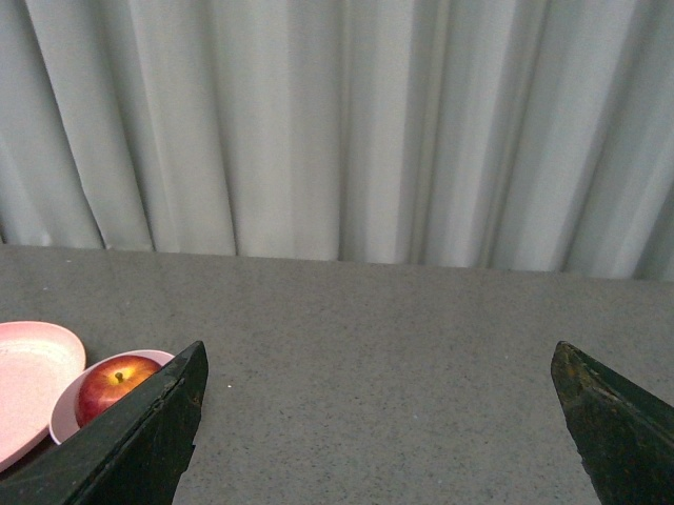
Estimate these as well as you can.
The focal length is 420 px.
**The gripper tips — how far from the apple at column 108, row 381?**
36.1 cm

